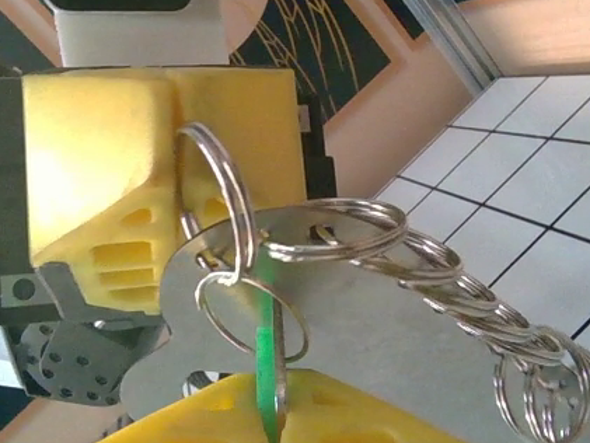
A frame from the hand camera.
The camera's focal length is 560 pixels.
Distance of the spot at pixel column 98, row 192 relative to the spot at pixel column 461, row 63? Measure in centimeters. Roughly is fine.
About 81 cm
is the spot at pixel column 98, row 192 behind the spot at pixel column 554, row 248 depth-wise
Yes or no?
No
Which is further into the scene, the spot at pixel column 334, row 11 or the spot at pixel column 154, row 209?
The spot at pixel column 334, row 11
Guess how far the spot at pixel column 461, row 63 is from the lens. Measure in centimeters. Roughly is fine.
About 81 cm
